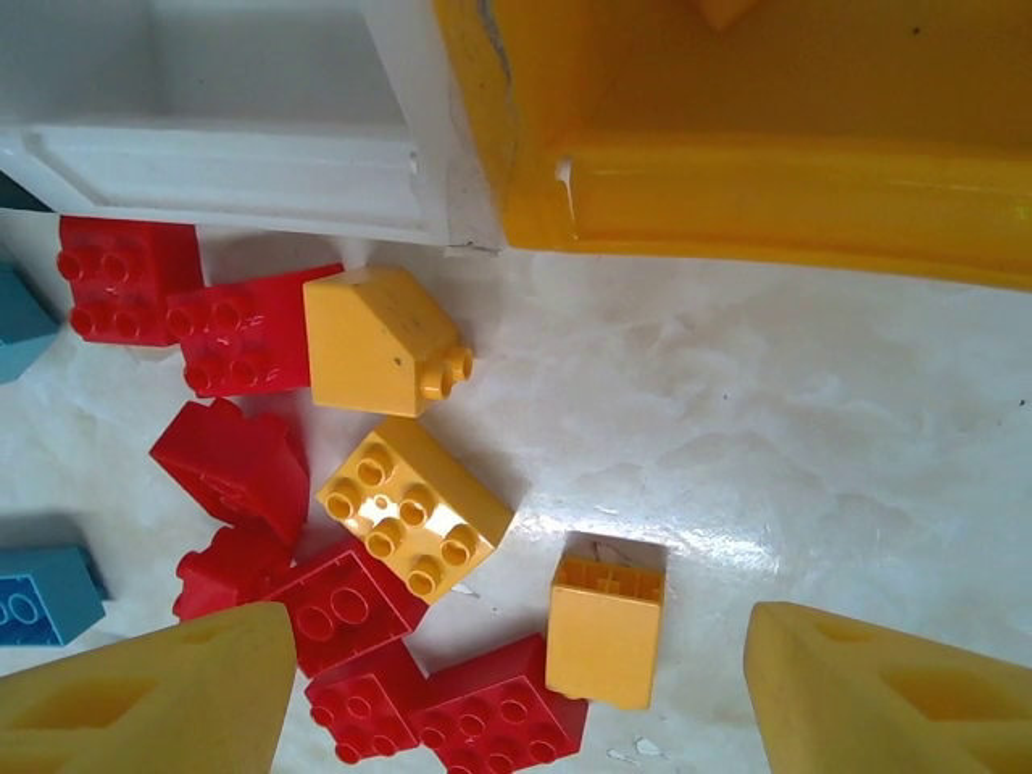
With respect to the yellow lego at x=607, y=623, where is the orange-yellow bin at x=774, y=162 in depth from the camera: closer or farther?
Closer.
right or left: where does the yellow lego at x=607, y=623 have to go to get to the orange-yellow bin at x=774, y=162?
Right.
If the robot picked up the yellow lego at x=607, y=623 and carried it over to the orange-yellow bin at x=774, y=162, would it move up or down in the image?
Up.
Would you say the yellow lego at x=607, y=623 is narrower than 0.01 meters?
No.
